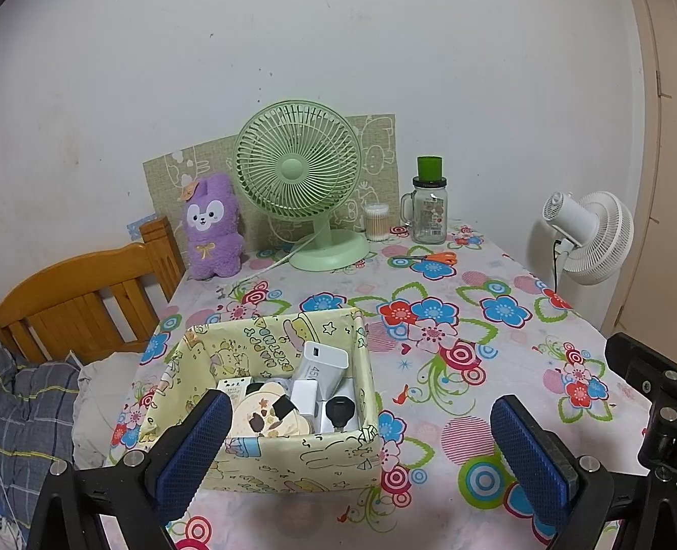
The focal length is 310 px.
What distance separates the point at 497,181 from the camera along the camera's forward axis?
761mm

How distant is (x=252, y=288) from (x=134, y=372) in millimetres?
301

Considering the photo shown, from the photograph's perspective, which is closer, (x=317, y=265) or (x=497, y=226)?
(x=317, y=265)

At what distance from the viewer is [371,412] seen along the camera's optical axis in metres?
0.20

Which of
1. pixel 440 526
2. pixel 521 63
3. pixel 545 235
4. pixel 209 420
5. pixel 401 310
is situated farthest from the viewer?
pixel 545 235

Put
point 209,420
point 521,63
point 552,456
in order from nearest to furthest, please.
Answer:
point 552,456 < point 209,420 < point 521,63

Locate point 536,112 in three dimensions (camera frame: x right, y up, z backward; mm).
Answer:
(544, 480, -667)

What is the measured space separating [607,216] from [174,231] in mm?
1131

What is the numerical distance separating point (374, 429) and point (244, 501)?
0.16m

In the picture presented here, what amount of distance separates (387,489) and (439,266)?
0.43 m

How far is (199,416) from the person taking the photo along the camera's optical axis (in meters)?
0.09

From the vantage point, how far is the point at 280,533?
199 mm

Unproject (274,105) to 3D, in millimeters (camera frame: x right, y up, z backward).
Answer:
(-105, 273, -440)

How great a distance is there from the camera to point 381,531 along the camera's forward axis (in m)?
0.19

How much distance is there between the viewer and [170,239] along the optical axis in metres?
0.67

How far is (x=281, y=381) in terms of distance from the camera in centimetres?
33.8

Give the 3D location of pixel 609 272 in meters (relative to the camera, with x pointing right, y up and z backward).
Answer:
(0.708, 0.026, -0.593)

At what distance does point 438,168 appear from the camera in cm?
59.0

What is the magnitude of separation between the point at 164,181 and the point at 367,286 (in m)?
0.54

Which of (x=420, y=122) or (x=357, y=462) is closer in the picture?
(x=357, y=462)

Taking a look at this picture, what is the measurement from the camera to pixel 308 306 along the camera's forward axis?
0.51 metres

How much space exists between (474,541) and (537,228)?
3.075 ft
